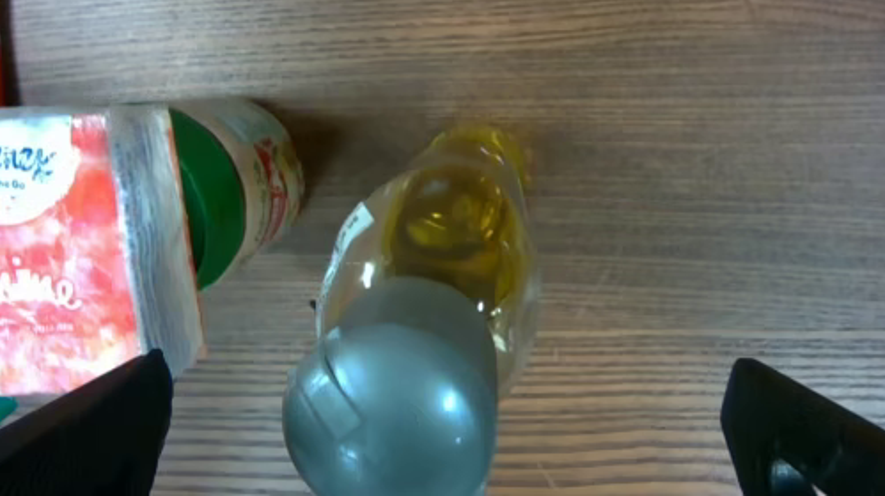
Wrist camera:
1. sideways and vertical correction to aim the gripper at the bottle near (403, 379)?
left: 5 mm, up: 15 mm
